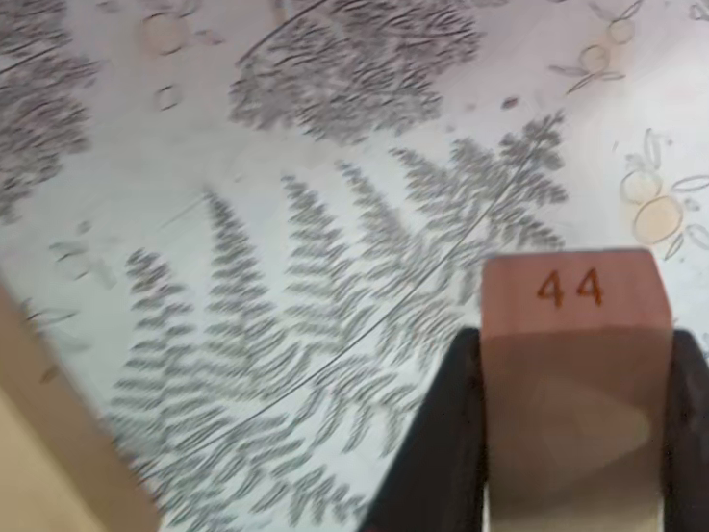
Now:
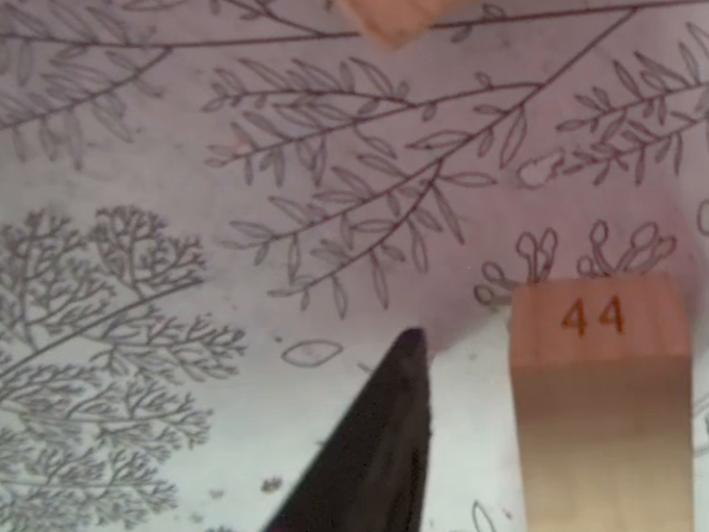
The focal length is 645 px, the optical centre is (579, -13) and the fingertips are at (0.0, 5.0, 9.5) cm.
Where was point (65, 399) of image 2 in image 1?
[382, 14]
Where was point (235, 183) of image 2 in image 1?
out of view
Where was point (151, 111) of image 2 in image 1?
out of view
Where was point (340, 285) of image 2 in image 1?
out of view
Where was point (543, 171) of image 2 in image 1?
out of view
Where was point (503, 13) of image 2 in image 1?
out of view
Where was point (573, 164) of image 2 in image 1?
out of view
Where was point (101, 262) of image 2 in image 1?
out of view
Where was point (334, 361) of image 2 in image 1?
out of view
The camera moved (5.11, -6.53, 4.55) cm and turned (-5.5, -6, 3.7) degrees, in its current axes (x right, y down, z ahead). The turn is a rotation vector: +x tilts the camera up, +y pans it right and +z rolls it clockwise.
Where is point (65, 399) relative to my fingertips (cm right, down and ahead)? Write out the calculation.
Match in image 1: (382, 14)
Lens distortion: small
Corrected for the turn = (382, 14) rotated by (5.5, 6, -3.7) degrees = (454, -38)
Parallax in y = -38 − 399 = -437 px
Pixels from centre = -38 − (-13) = -25 px
Depth = (focal length × move down − pixels from centre × move ahead) / parallax = (645 × (-6.53) − (-25) × 4.55) / (-437) = (-4211.85 − (-113.75)) / (-437) = -4098.1 / (-437) = 9.4 cm
Right of the camera ≈ -7.5 cm
Down from the camera ≈ 5.6 cm
Offset = (right, down, depth) − fingertips = (-7.5, 5.6, 9.4) − (0.0, 5.0, 9.5) = (-7.5, 0.6, -0.1) cm
Would closing now pinch that exact spot? no
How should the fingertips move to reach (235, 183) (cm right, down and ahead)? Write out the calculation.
Match in image 1: out of view, so can't triangulate
Depth ≈ 8.9 cm
Right of the camera ≈ -4.8 cm
Down from the camera ≈ 2.5 cm
Offset = (right, down, depth) − fingertips = (-4.8, 2.5, 8.9) − (0.0, 5.0, 9.5) = (-4.8, -2.5, -0.6) cm
Would closing now pinch that exact spot? no
